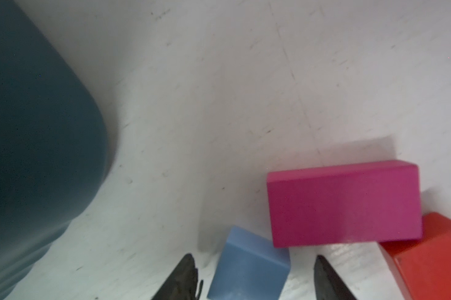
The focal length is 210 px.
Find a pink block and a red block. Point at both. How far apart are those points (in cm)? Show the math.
Pink block: pixel (342, 203), depth ~ 8.3 cm
Red block: pixel (445, 279), depth ~ 8.4 cm
Offset across the image ~ 5.1 cm
Depth offset = 8.4 - 8.3 = 0.1 cm
Total distance = sqrt(offset across the image**2 + depth offset**2) = sqrt(5.1**2 + 0.1**2) = 5.1 cm
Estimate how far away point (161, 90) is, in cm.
9.9
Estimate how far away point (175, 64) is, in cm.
9.7
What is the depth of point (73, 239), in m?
0.112
